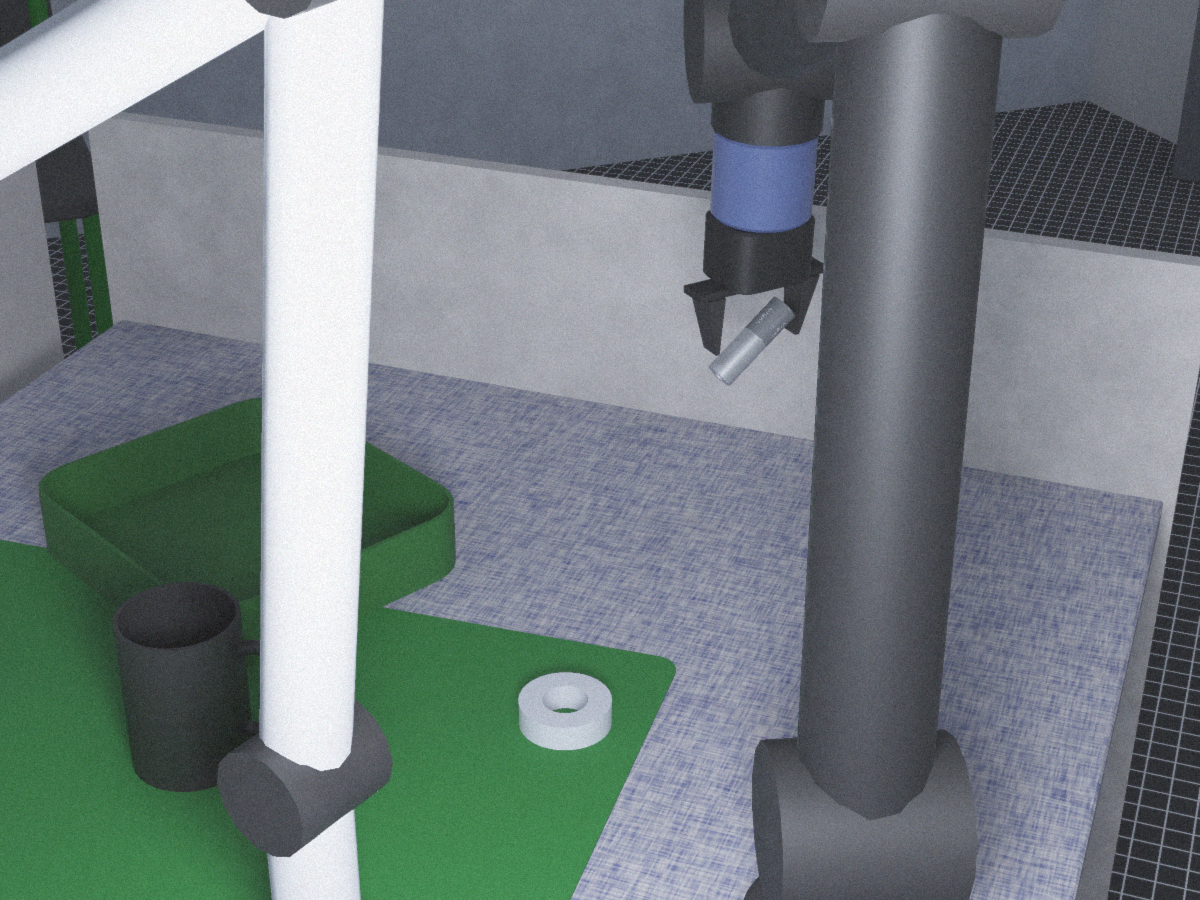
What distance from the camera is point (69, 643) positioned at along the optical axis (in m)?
1.394

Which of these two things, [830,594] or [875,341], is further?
[830,594]

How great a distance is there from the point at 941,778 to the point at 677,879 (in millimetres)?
221

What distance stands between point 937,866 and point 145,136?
1.129 m

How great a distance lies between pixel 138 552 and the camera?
150.2 cm

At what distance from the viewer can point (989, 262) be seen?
5.094ft

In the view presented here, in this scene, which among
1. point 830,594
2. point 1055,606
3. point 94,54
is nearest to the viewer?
point 94,54

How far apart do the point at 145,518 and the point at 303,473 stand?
714mm

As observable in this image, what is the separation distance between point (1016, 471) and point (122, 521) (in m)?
0.762

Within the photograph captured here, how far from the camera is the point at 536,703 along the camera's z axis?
1.298 meters

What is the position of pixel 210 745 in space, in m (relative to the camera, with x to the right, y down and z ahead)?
(-0.256, 0.194, 1.230)

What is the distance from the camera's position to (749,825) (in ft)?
3.994

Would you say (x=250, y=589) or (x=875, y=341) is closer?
(x=875, y=341)

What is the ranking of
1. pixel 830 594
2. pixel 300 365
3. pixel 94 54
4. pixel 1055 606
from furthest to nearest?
pixel 1055 606 → pixel 830 594 → pixel 300 365 → pixel 94 54

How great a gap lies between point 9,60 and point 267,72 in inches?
4.54

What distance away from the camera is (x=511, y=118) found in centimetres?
396.8

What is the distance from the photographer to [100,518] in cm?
154.9

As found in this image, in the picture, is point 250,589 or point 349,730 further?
point 250,589

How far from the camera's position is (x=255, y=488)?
1595mm

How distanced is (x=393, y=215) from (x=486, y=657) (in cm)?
52.7

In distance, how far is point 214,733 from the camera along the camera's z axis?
122.8 centimetres

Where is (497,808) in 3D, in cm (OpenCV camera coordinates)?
(-6.7, 23.5, 122.8)

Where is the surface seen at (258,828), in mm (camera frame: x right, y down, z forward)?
(-182, 201, 995)
